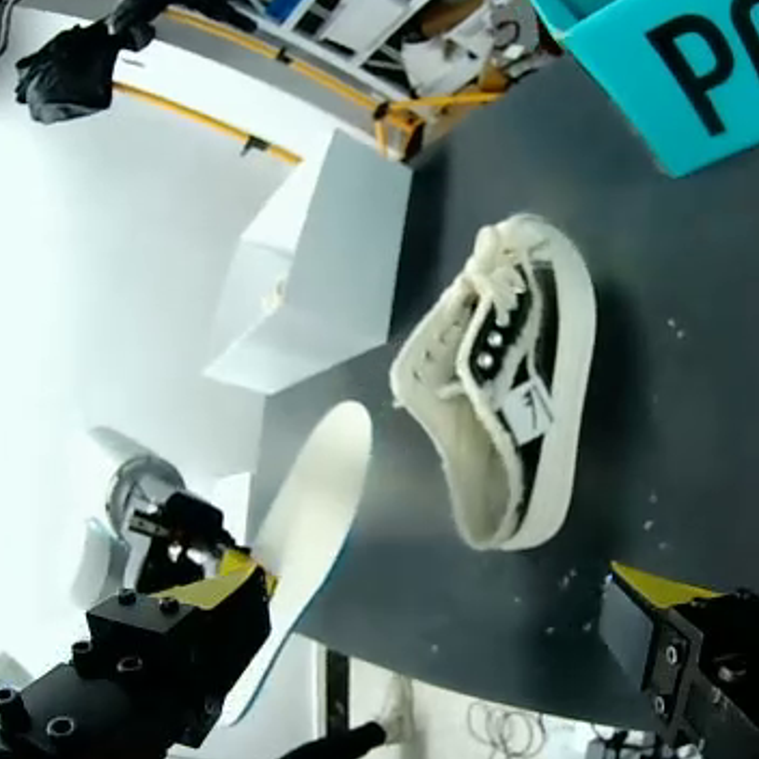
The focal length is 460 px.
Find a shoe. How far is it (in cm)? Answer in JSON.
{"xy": [503, 378], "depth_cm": 28.4}
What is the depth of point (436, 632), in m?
0.371
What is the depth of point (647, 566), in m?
0.251
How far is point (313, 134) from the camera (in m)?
1.874
